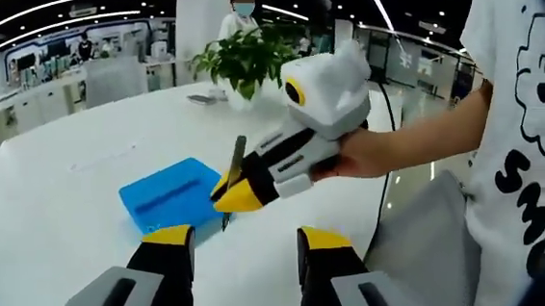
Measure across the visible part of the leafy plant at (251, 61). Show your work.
True span ≈ 34.1 cm
Edges: (211, 78), (291, 46)
Span in pixels = √((291 − 211)² + (78 − 46)²) = 86 px
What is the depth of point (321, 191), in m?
0.394
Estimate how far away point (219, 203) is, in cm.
19.2
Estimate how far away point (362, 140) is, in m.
0.176
